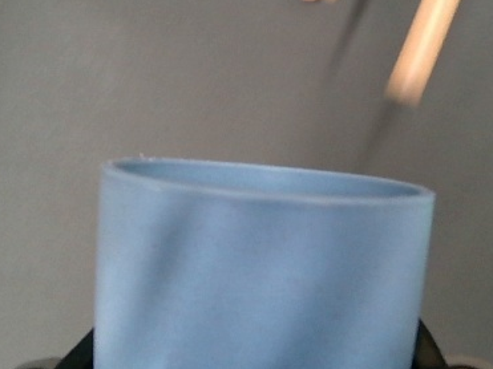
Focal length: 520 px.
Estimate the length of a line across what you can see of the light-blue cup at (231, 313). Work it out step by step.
Physical size ≈ 7.0 cm
Edge pixels: (96, 306), (417, 324)
Size in pixels = √((417 - 96)² + (324 - 306)²) = 322 px
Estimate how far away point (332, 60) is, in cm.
47.7
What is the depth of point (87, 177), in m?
0.520
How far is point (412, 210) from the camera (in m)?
0.104
